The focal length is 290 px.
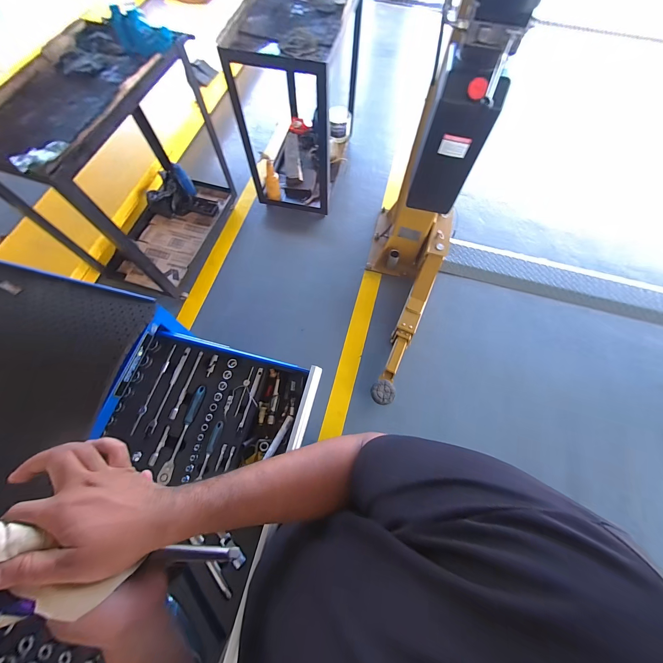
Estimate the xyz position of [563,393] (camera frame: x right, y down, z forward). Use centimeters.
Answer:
(133.2, 35.6, 165.7)

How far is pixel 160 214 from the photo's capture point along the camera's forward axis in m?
1.903

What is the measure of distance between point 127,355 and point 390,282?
1.484 m

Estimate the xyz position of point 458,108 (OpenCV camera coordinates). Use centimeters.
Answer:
(34.8, -61.0, 79.2)

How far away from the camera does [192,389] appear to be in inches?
24.26

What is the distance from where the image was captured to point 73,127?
1.187m

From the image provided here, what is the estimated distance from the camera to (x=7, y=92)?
123.0 cm

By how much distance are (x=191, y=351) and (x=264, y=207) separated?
166.3cm

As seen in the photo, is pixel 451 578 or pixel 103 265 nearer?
pixel 451 578

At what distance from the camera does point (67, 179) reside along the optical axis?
100.8cm

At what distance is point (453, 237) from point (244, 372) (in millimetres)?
1720

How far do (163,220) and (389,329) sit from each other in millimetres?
1644

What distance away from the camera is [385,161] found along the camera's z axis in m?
2.262

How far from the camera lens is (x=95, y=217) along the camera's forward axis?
1.140 m

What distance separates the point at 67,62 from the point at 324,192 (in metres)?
1.285

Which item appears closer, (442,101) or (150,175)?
(442,101)

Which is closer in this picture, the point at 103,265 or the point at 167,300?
the point at 167,300

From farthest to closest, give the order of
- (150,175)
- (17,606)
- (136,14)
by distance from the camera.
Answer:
(150,175), (136,14), (17,606)

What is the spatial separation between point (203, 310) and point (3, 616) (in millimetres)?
1576

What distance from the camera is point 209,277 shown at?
5.909ft

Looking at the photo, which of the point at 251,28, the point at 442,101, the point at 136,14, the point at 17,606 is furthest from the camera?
the point at 251,28

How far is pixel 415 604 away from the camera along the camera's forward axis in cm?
16.2

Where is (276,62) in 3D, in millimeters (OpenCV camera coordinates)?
(-253, -1232, 1325)
